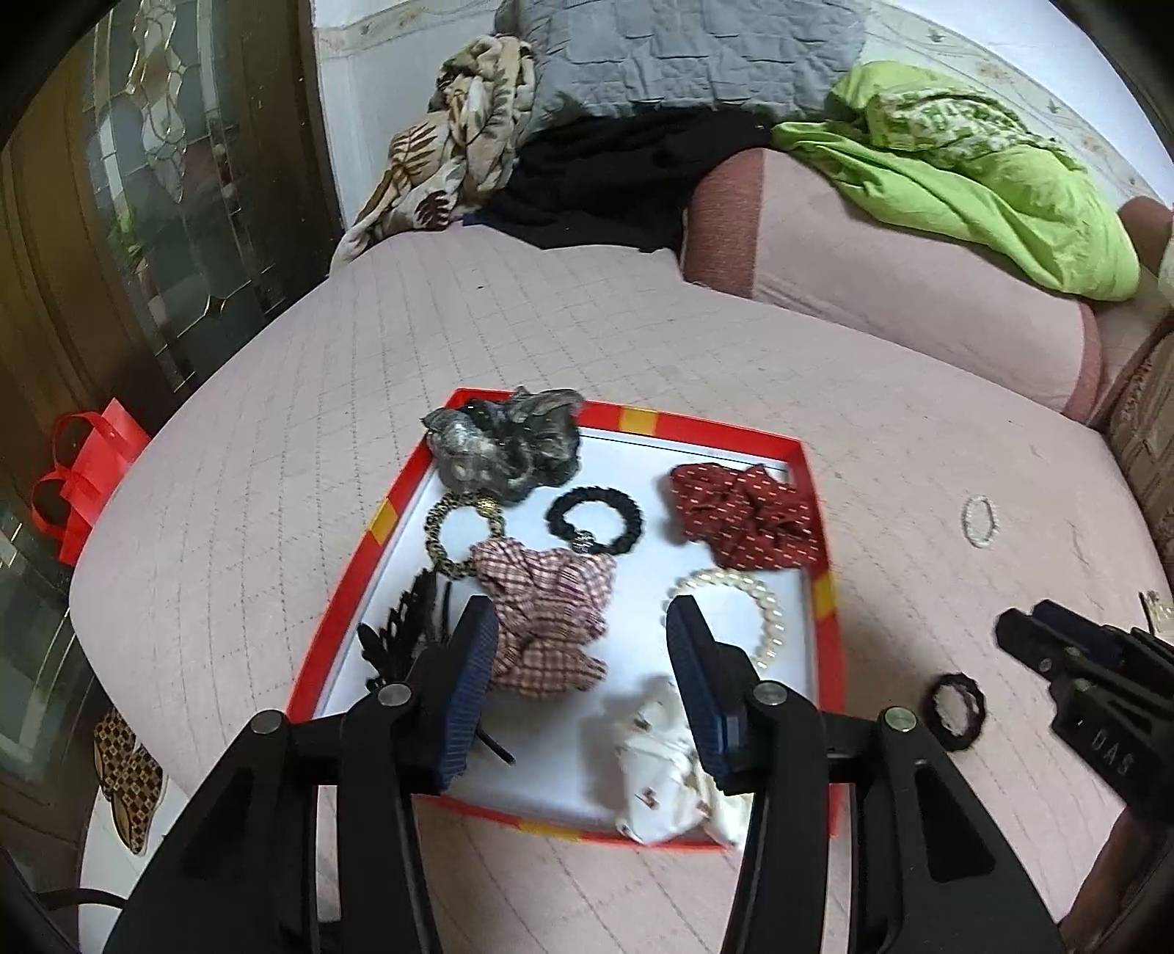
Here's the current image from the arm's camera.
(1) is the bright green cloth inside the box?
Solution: No, it's draped over the pink cushion at the back.
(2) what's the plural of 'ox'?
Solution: The plural of 'ox' is 'oxen'.
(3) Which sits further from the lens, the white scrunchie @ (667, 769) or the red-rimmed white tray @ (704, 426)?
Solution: red-rimmed white tray
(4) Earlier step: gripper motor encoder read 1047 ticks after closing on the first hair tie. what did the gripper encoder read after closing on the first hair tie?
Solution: 1047 ticks
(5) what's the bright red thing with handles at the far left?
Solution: a red bag
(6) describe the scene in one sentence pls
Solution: A shallow box of scrunchies, hair ties and a black clip sits on a pale pink padded surface, with black gripper jaws in front and cloths piled at the back.
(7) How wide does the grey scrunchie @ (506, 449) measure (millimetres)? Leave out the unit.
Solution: 91
